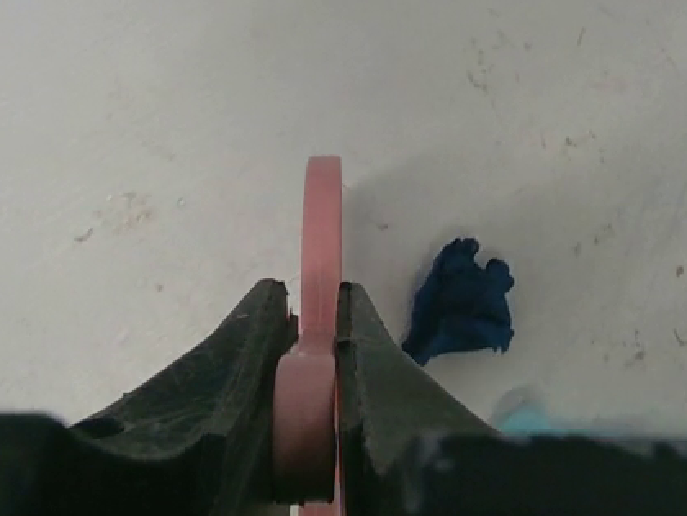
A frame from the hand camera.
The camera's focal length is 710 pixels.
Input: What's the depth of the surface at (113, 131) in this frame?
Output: 32.7 centimeters
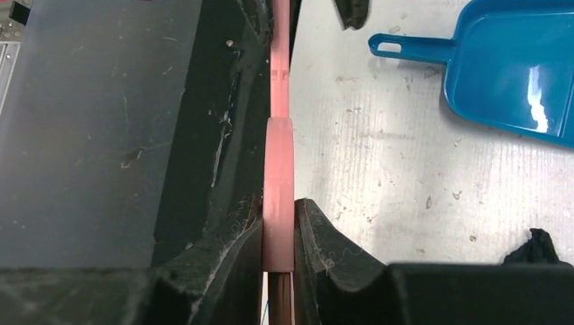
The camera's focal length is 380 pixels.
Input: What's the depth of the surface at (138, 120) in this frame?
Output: 49.2 centimeters
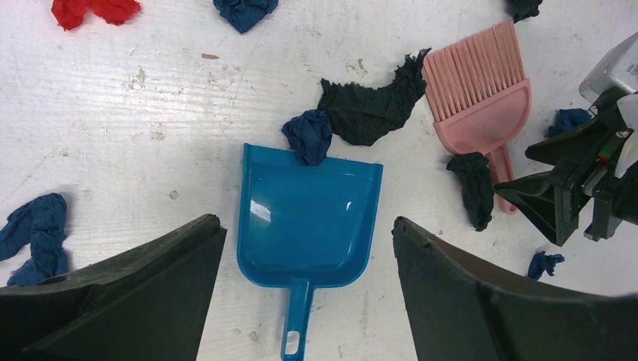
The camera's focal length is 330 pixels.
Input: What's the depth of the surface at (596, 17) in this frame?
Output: 36.5 centimeters
